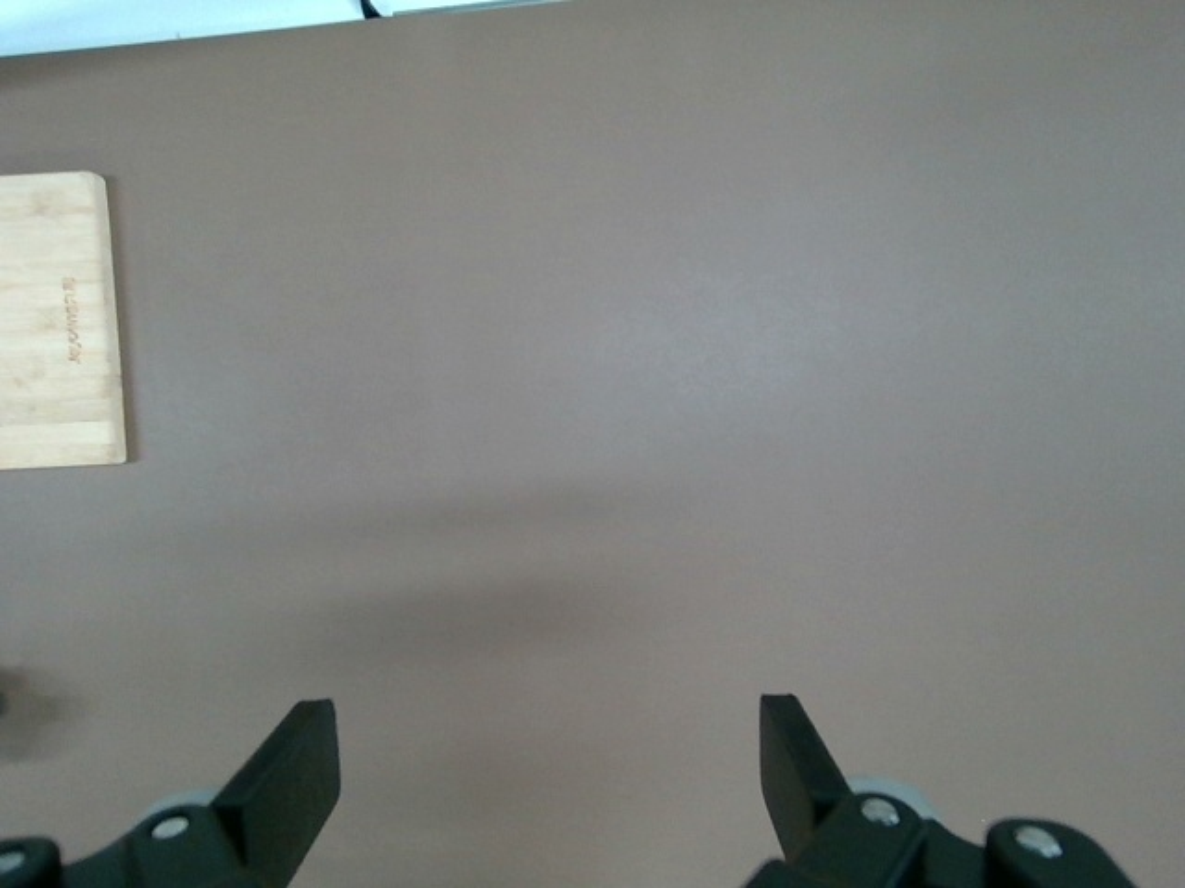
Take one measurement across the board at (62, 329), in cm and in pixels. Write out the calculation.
Actual size ≈ 23.9 cm
Edge pixels: (62, 172), (62, 465)
Size in pixels = 465 − 172 = 293 px
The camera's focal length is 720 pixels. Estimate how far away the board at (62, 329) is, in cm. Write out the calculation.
Depth = focal length × actual size ÷ size in pixels = 720 × 23.9 ÷ 293 = 58.7 cm
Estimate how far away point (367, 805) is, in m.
0.61
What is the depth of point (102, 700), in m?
0.61
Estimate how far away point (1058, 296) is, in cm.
57.2
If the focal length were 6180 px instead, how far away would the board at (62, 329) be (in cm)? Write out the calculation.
Depth = focal length × actual size ÷ size in pixels = 6180 × 23.9 ÷ 293 = 504.1 cm
